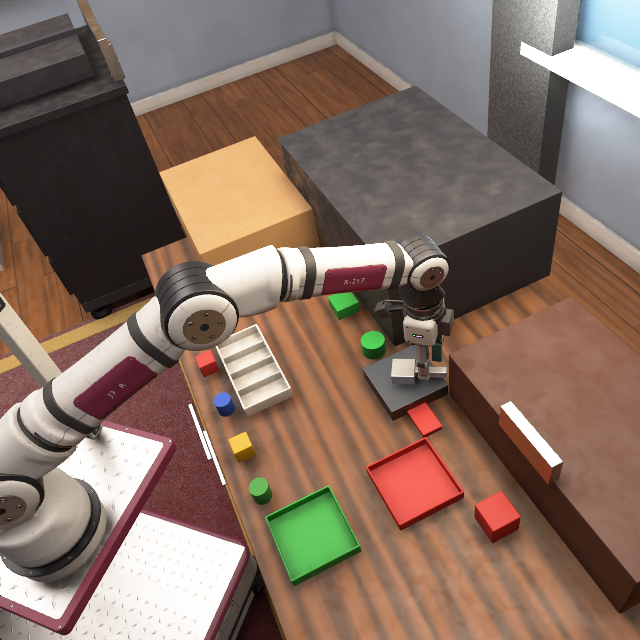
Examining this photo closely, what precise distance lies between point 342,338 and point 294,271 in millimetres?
482

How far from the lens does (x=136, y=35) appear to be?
363.1 centimetres

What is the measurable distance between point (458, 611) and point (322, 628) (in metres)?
0.202

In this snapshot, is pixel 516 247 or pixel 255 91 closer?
pixel 516 247

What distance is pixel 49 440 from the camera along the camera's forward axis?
0.830 metres

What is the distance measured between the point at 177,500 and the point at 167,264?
833 mm

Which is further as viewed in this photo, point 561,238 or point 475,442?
point 561,238

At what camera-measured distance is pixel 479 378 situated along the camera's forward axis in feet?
3.364

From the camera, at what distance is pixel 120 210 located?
2334 mm

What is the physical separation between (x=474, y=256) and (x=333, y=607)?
2.196ft

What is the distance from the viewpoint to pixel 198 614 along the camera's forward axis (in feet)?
4.901

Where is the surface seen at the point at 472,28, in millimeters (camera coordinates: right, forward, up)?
(668, 2688, 1276)

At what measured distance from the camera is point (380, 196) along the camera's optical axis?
124.4cm

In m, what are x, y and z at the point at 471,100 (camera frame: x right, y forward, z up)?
(0.723, 2.930, 1.048)

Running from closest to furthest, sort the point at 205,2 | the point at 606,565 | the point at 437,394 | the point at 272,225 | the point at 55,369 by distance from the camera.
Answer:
the point at 606,565, the point at 55,369, the point at 437,394, the point at 272,225, the point at 205,2

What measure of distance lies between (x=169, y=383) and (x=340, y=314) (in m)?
1.195

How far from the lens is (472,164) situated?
4.156 feet

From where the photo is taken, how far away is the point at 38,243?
2.305 meters

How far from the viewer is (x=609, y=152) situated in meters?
2.229

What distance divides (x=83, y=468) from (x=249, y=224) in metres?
0.635

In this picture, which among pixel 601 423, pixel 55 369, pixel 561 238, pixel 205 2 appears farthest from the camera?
pixel 205 2

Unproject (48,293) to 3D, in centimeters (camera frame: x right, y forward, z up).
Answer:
(-124.9, 282.5, 12.2)

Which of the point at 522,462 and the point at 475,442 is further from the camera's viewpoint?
the point at 475,442
